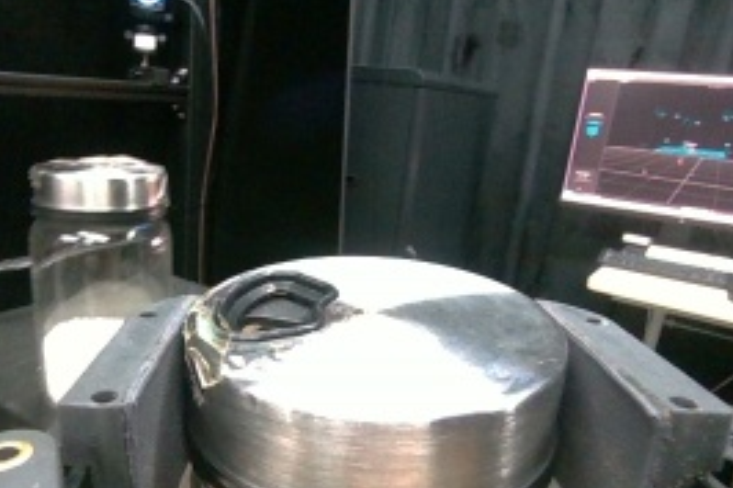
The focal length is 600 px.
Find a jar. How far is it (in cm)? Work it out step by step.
Location: (97, 244)
Endpoints: (31, 279), (169, 279)
Size in pixels = 169 − 31 = 138 px
Physical size ≈ 5.4 cm
Distance from the camera = focal length × physical size / size in pixels = 600 × 5.4 / 138 = 23.5 cm
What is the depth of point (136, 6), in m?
1.235
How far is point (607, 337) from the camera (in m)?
0.086
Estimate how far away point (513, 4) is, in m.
2.297
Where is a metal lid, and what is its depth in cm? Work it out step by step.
Location: (103, 183)
Endpoints: (31, 183), (166, 183)
Size in pixels = 166 − 31 = 135 px
Physical size ≈ 5.0 cm
Distance from the camera = focal length × physical size / size in pixels = 600 × 5.0 / 135 = 22.2 cm
